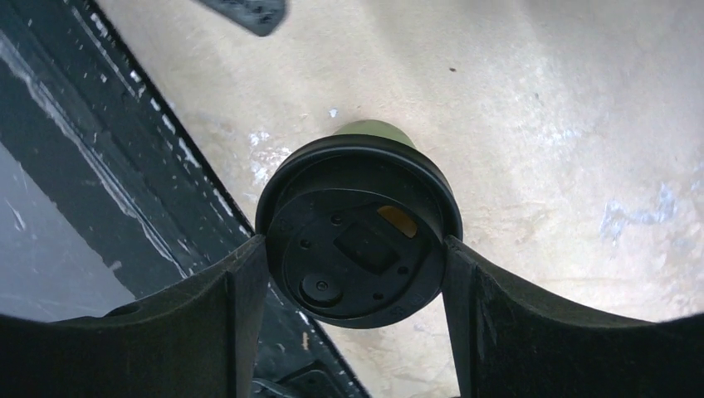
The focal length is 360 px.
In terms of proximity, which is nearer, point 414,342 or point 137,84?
point 137,84

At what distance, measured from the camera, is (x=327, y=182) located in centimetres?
12.8

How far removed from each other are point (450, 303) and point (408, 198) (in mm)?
41

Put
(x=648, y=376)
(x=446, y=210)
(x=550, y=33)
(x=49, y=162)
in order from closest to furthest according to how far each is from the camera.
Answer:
(x=648, y=376), (x=446, y=210), (x=550, y=33), (x=49, y=162)

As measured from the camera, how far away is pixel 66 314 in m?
0.295

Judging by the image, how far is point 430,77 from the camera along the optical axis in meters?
0.240

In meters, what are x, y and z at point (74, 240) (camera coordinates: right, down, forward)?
(-0.218, 0.028, 0.273)

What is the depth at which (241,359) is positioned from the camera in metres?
0.108

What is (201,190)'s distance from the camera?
0.868 feet

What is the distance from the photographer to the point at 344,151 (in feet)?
0.431

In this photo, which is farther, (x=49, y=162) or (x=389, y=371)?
(x=389, y=371)

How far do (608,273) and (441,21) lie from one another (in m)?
0.236

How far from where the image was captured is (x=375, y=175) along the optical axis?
0.424ft

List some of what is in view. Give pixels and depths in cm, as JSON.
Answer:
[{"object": "black lid", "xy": [332, 207], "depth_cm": 13.0}]

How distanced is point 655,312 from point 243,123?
14.41 inches

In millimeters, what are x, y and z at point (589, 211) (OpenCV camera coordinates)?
(174, 5, 271)

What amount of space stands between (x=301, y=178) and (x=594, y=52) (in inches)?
8.70

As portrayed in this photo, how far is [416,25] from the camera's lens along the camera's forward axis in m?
0.229
